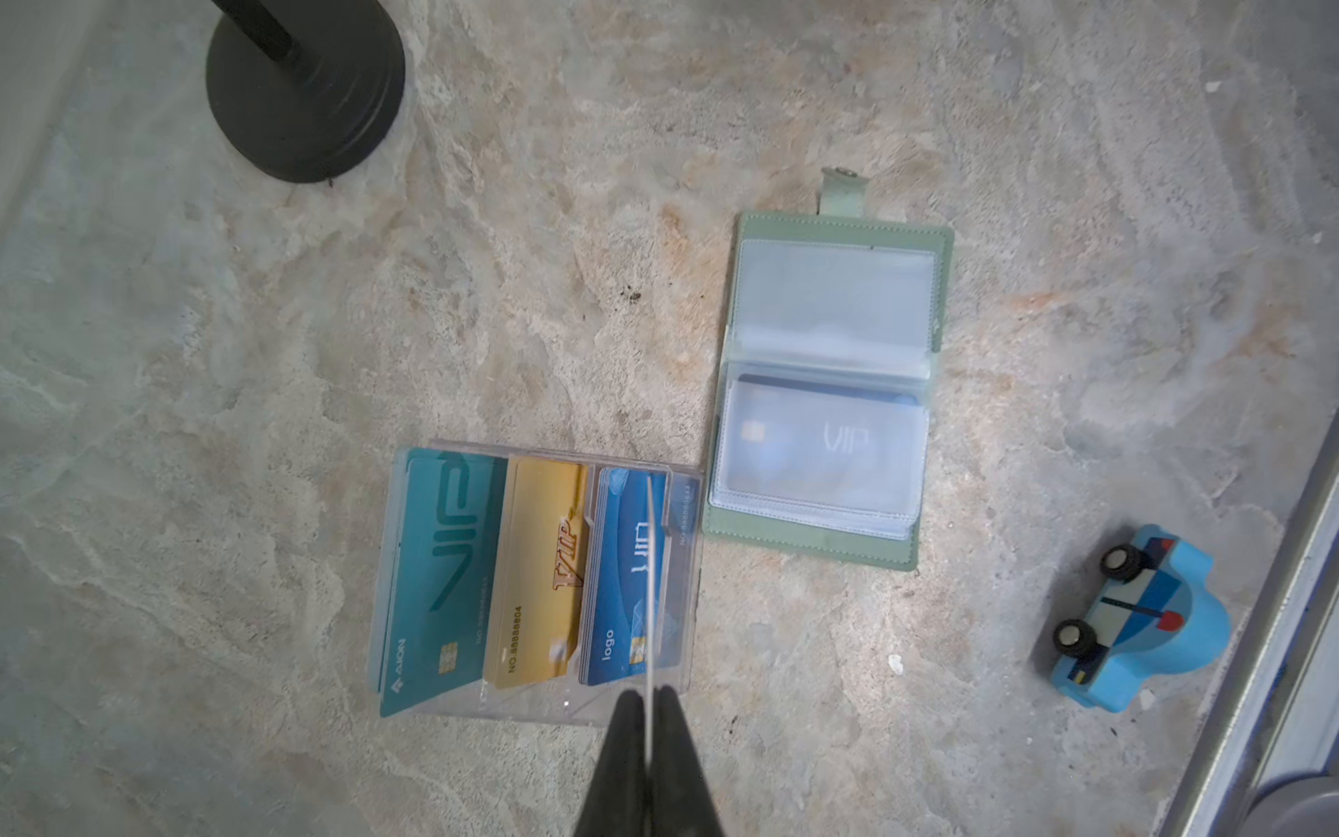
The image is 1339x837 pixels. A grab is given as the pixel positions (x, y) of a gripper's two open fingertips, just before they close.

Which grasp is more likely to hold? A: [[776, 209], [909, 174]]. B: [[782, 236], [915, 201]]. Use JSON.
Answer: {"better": "A", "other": "slips"}

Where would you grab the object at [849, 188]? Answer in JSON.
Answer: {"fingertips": [[831, 223], [852, 164]]}

